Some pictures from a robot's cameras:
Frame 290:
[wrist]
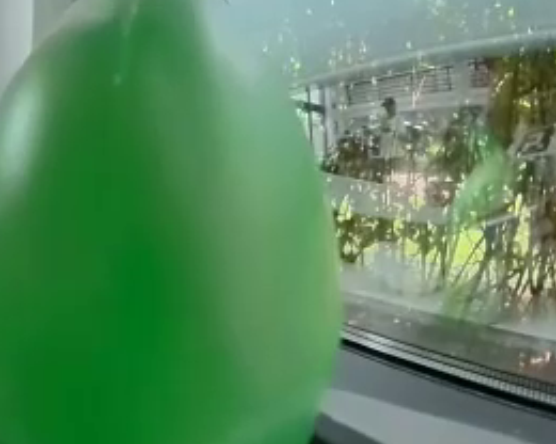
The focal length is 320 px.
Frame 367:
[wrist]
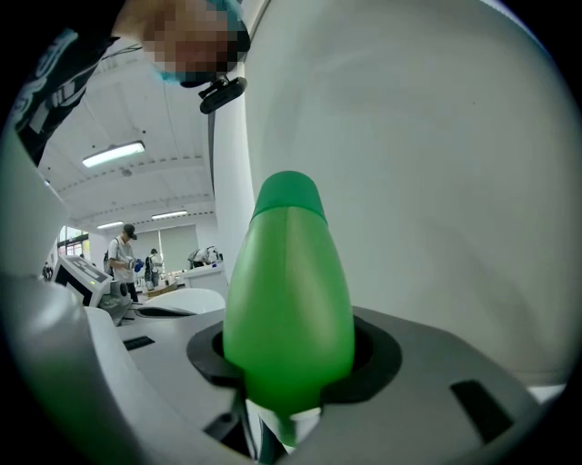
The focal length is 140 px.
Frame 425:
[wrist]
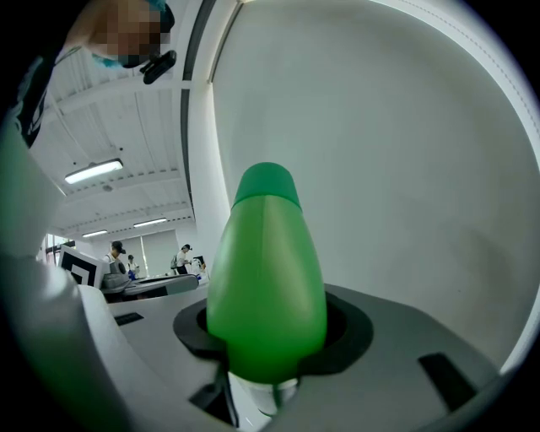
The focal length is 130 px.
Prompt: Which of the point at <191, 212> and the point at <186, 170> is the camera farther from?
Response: the point at <191, 212>

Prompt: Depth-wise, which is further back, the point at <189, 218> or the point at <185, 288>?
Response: the point at <189, 218>

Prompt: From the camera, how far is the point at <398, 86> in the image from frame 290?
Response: 0.353 m

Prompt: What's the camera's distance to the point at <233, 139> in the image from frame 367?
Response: 0.668 m

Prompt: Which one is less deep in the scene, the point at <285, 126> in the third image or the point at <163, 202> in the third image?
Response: the point at <285, 126> in the third image

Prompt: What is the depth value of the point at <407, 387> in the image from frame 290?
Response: 0.239 m

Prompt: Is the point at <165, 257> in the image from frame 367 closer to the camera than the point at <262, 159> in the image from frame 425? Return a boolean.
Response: false

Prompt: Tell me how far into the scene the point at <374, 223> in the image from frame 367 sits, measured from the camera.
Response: 0.160 m

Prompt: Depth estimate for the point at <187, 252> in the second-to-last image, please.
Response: 5.101 m

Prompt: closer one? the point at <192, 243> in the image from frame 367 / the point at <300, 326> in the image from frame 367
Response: the point at <300, 326> in the image from frame 367

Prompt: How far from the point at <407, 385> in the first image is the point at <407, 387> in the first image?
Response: 0.003 m

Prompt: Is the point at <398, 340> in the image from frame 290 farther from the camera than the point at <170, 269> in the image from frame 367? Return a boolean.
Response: false

